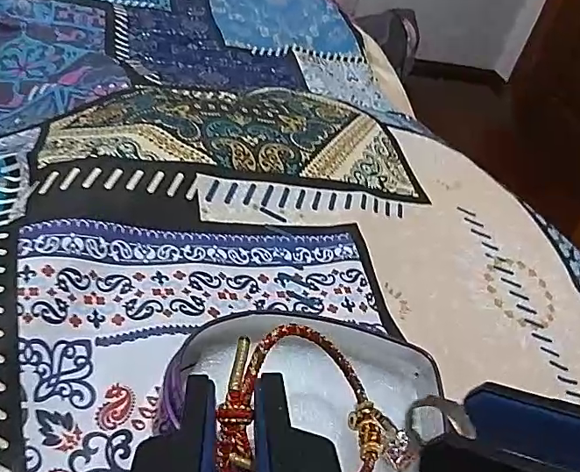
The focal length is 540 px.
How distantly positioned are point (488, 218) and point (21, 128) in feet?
1.068

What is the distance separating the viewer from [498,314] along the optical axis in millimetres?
285

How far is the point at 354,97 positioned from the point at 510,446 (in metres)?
0.520

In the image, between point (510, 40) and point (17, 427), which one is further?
point (510, 40)

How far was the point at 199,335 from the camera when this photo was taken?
6.58 inches

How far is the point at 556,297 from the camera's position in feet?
1.033

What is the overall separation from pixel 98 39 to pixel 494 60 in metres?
2.063

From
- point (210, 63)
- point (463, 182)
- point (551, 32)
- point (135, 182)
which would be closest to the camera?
point (135, 182)

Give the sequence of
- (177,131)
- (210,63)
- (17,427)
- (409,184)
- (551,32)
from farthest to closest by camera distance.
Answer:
(551,32) > (210,63) > (409,184) > (177,131) > (17,427)

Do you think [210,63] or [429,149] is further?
[210,63]

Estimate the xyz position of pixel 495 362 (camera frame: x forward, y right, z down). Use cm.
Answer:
(25.5, 10.6, 6.3)

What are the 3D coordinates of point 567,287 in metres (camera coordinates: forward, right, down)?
(0.327, 0.187, 0.032)

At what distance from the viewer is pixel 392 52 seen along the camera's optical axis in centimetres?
152.2

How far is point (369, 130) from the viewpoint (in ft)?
1.212

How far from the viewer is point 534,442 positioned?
132 millimetres

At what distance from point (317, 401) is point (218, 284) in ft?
0.249

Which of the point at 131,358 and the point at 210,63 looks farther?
the point at 210,63

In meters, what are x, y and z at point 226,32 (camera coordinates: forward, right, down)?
(0.610, -0.072, -0.244)

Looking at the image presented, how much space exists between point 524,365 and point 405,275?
8.2 cm

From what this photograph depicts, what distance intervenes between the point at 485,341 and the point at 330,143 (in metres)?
0.149

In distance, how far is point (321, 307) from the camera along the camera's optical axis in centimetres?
24.4

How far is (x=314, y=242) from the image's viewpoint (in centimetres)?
27.1

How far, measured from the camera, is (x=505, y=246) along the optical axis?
0.335 m
